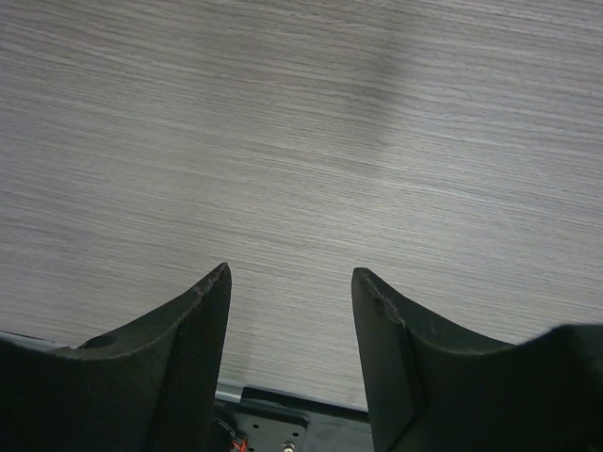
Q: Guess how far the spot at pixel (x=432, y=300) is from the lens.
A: It's about 28 cm away.
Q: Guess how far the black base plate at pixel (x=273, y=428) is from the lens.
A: It's about 37 cm away.
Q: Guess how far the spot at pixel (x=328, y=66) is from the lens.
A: It's about 22 cm away.
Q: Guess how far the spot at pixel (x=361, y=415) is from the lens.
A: It's about 36 cm away.
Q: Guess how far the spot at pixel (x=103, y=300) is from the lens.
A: It's about 32 cm away.
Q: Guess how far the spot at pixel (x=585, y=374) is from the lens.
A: It's about 4 cm away.
